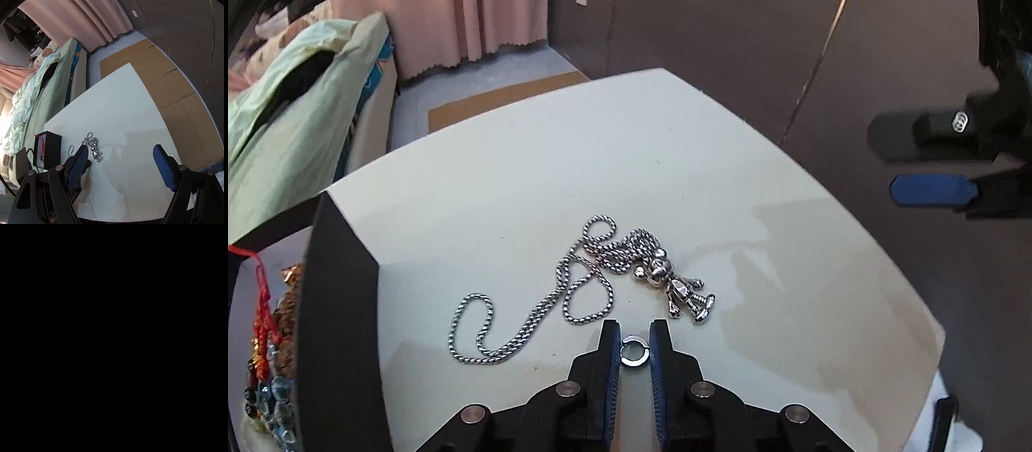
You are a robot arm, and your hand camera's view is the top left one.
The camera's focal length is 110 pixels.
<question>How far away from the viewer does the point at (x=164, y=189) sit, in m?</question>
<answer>0.114m</answer>
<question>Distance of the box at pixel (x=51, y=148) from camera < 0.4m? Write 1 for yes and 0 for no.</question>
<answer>1</answer>
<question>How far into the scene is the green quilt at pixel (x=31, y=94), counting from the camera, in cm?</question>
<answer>65.1cm</answer>
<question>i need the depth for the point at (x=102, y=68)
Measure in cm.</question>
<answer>111.9cm</answer>
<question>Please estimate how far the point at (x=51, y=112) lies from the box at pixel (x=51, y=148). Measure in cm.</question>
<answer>28.8cm</answer>
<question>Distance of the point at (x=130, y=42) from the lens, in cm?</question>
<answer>110.7cm</answer>
